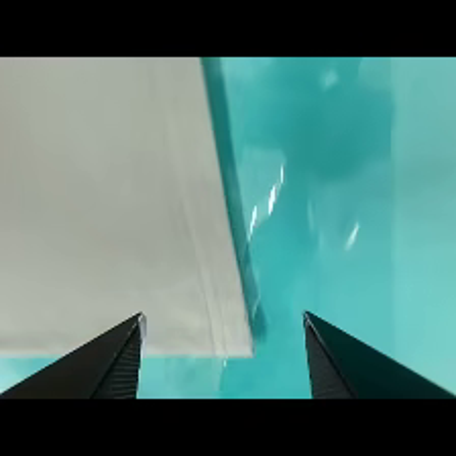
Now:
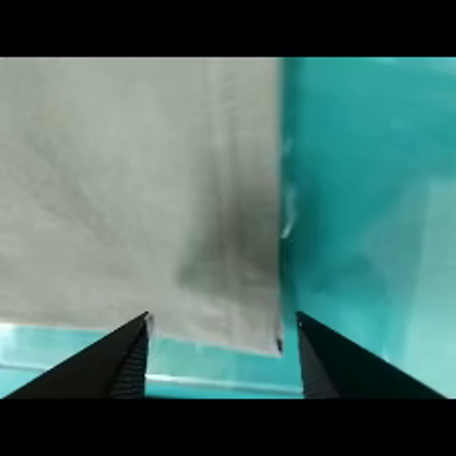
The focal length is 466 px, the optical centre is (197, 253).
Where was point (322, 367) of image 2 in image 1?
on the gripper
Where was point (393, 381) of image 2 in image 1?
on the gripper
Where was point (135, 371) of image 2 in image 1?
on the gripper
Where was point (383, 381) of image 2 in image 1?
on the gripper
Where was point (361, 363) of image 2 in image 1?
on the gripper
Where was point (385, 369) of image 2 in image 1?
on the gripper
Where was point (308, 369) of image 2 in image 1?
on the gripper
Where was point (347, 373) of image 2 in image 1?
on the gripper
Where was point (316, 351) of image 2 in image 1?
on the gripper
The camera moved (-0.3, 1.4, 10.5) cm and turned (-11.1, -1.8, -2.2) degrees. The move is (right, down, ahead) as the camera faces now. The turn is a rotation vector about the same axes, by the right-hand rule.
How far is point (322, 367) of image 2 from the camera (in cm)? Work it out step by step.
In image 1: it moves with the camera, so can't triangulate
Depth by eye ≈ 13.7 cm
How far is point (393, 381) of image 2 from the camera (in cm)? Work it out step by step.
In image 1: it moves with the camera, so can't triangulate
Depth by eye ≈ 11.2 cm
